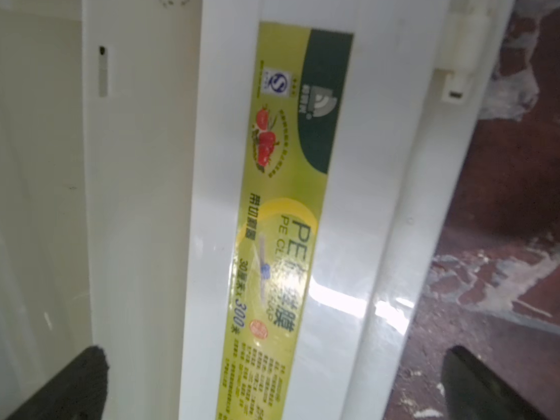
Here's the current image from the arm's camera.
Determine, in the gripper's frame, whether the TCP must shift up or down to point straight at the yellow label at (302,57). up
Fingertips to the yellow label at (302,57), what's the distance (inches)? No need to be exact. 3
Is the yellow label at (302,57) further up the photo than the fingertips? yes
